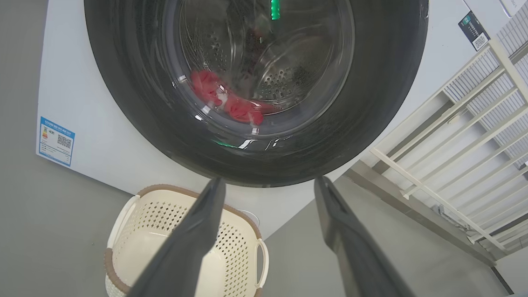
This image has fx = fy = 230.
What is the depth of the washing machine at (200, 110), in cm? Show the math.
Real size ≈ 72.6 cm
Opposite edges: (38, 110), (414, 110)
Apparent size = 414 - 38 = 376 px
Depth = focal length × real size / apparent size = 230 × 72.6 / 376 = 44.4 cm
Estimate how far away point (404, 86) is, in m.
0.344
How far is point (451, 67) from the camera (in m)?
0.379
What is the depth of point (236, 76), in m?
0.466
